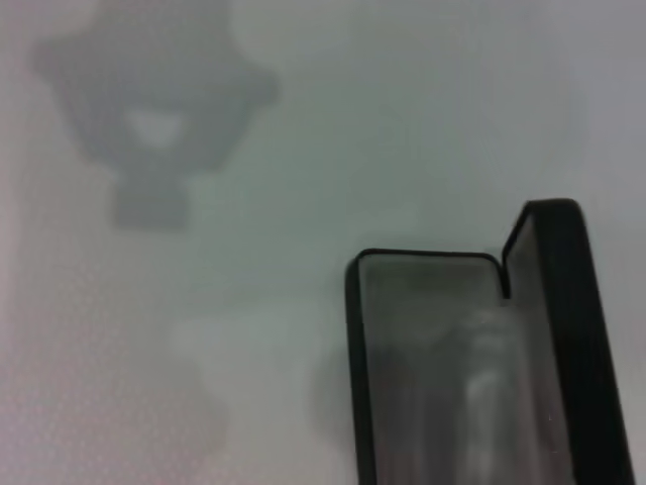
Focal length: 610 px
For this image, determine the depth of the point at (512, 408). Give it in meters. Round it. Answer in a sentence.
The range from the camera to the point at (512, 408) is 0.24 m.
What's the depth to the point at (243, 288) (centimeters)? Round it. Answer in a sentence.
The camera is separated from the point at (243, 288) by 23 cm.
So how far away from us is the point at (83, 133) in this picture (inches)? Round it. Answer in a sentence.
Measured from the camera, the point at (83, 133) is 9 in away.
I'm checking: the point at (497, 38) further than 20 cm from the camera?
yes
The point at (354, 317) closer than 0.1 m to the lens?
no
